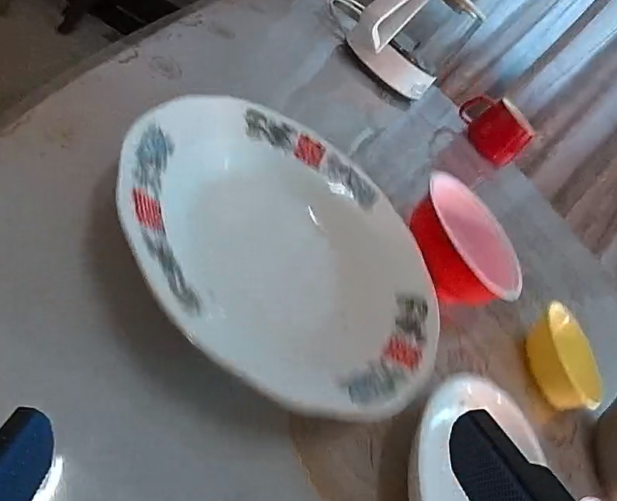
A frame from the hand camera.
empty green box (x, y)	Not visible
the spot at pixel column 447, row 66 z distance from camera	67.9 in
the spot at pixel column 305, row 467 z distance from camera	8.3 in
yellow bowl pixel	column 561, row 358
